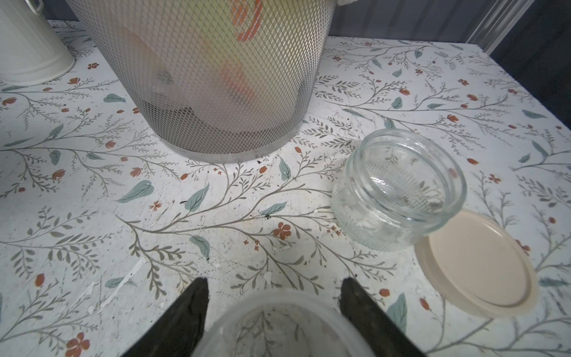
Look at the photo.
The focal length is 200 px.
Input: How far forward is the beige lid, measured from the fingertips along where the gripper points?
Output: approximately 2.1 inches
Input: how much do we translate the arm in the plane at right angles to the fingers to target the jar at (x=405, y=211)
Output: right by 3.4 inches, up by 0.3 inches
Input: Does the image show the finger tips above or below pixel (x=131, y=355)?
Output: above
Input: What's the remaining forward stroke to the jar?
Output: approximately 1.9 inches
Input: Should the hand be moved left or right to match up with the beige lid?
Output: right
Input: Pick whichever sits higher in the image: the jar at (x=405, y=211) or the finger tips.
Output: the jar at (x=405, y=211)
